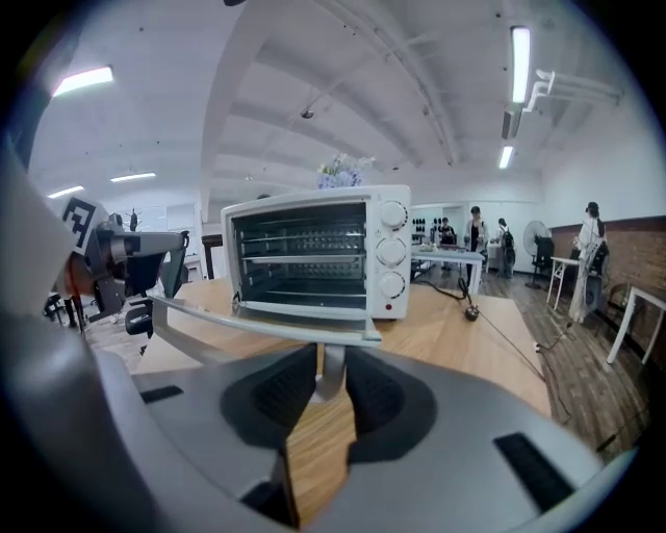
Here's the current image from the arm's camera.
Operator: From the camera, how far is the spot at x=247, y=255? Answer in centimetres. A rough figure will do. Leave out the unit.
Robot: 38
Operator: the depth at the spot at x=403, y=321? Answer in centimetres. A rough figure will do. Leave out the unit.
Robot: 32
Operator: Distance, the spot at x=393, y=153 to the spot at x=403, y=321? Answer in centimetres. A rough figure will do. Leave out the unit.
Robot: 572
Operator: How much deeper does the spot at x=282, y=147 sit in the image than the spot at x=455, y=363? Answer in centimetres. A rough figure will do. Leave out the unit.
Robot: 350
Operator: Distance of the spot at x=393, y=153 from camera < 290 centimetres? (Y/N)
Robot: N
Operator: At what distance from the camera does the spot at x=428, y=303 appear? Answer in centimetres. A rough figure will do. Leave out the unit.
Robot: 40
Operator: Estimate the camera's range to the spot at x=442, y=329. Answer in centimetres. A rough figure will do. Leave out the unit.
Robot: 27
